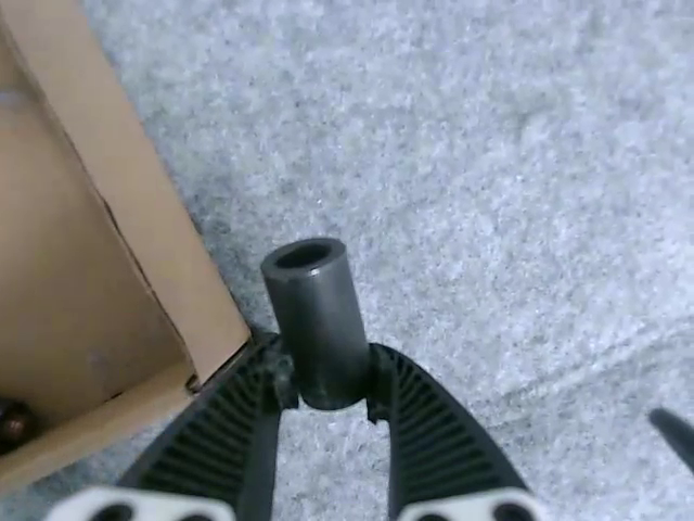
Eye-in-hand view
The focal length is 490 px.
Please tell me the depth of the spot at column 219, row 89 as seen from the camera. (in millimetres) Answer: Depth: 167 millimetres.
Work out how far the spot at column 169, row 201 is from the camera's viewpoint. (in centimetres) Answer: Estimated at 16.0 centimetres.
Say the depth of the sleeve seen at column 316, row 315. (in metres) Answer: That's 0.105 metres.
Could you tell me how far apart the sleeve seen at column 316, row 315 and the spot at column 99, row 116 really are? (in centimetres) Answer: 9.2 centimetres
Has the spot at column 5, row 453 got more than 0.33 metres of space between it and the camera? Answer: No.
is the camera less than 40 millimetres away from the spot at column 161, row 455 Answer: No.
